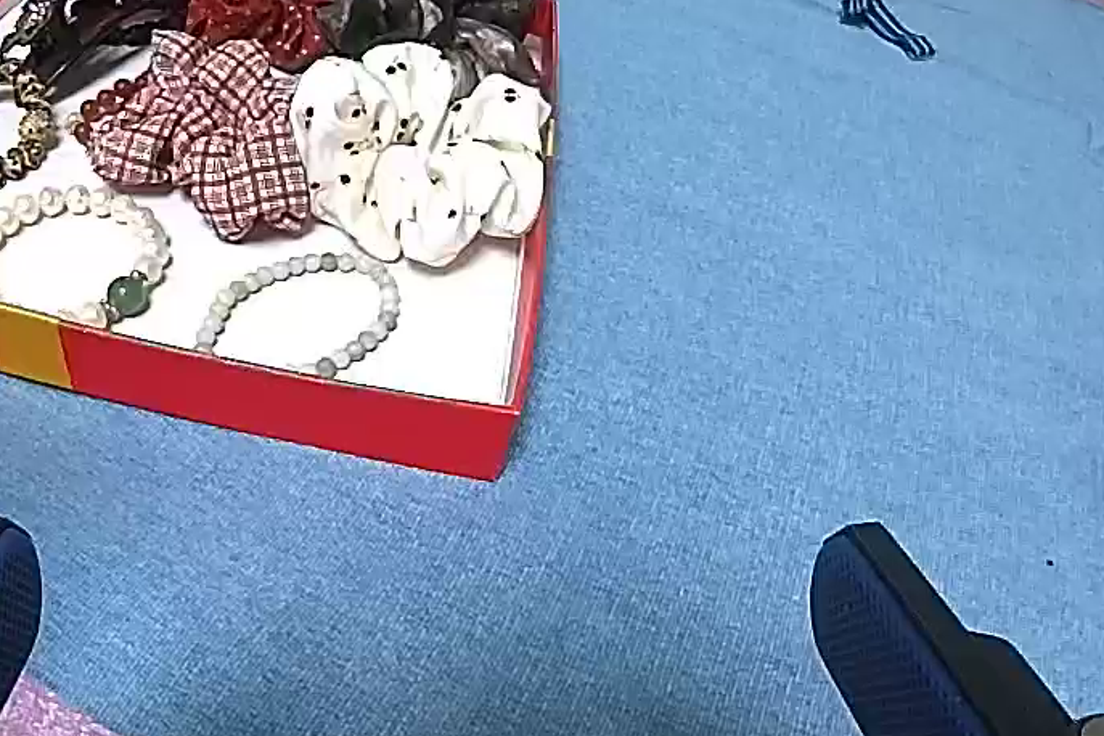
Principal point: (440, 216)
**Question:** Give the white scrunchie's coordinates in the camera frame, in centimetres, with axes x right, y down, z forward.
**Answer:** -0.2, -2.5, 31.9

